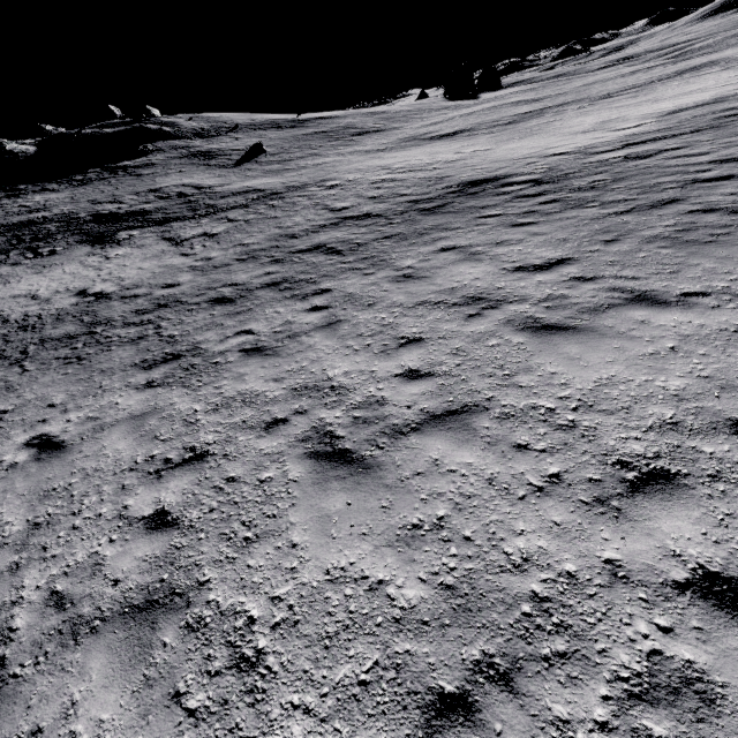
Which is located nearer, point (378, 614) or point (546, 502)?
point (378, 614)

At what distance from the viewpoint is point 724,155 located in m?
11.4

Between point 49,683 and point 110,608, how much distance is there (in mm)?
666

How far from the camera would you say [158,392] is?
7.62 m

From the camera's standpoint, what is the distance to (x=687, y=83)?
2597 cm

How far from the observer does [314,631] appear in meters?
3.30

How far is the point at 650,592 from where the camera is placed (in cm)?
295

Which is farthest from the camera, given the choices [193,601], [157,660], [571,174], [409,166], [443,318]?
[409,166]

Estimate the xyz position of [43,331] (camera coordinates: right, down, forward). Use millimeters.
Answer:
(-10959, -1261, 12414)

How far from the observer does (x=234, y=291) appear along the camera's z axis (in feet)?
38.5

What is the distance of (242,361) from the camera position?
7.86 m

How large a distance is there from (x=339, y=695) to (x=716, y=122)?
22486 mm

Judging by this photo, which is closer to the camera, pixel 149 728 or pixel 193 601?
pixel 149 728

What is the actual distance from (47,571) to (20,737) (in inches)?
71.3

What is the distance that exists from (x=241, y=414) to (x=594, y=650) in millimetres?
5393

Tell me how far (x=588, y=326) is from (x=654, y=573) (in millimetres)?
3950

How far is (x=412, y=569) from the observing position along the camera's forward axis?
3.54 m

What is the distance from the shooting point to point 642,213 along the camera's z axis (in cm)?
916

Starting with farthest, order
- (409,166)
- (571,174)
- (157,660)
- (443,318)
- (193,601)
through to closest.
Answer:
1. (409,166)
2. (571,174)
3. (443,318)
4. (193,601)
5. (157,660)

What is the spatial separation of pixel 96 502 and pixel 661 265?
10396 mm

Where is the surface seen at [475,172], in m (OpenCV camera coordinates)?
(5.17, -9.52, 17.88)

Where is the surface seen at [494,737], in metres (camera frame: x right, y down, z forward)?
(0.85, 2.50, 2.51)

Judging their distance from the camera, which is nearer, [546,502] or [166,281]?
[546,502]
